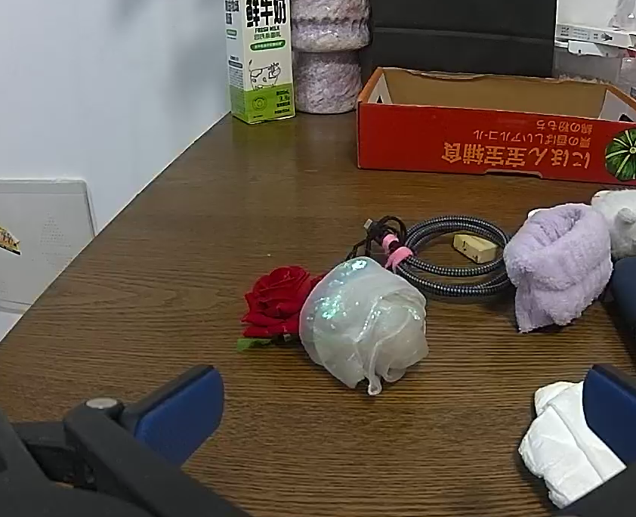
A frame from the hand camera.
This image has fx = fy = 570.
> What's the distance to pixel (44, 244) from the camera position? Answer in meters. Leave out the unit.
1.106
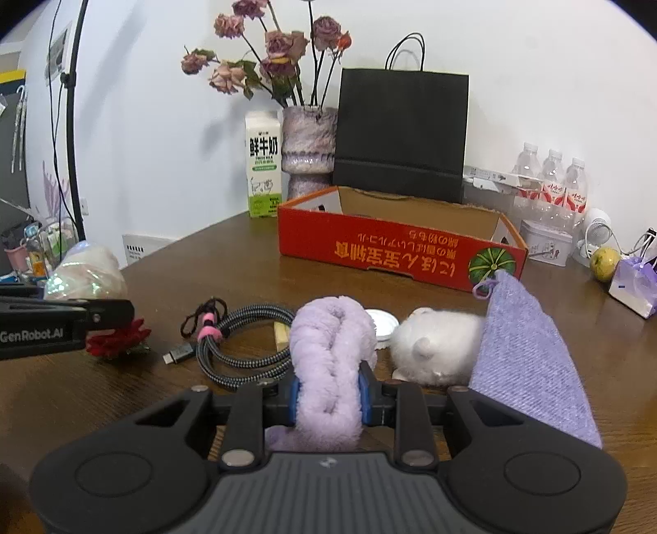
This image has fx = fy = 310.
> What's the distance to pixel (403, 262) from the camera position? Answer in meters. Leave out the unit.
0.362
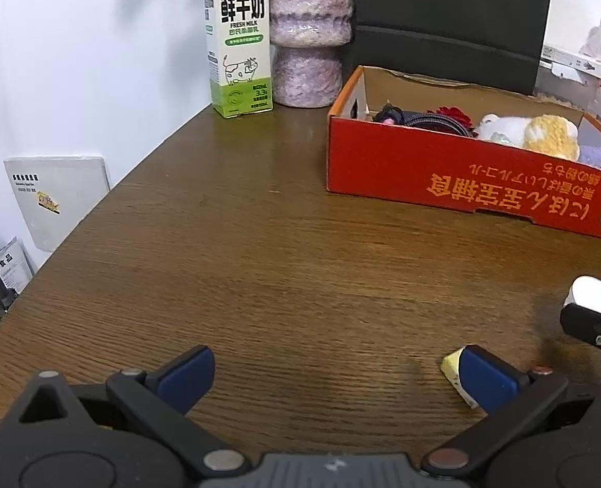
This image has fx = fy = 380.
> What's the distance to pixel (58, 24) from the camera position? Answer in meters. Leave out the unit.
0.596
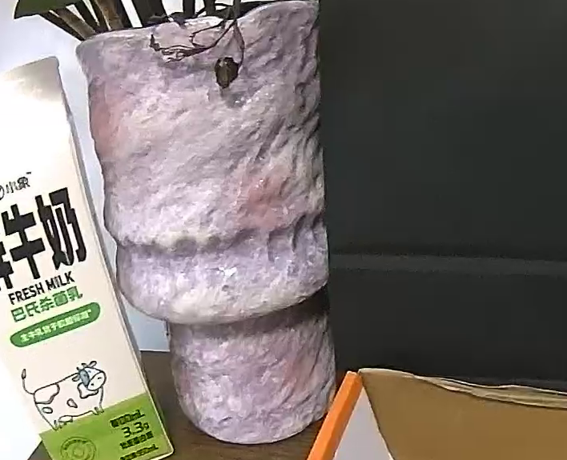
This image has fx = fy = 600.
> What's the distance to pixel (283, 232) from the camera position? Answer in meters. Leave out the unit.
0.283
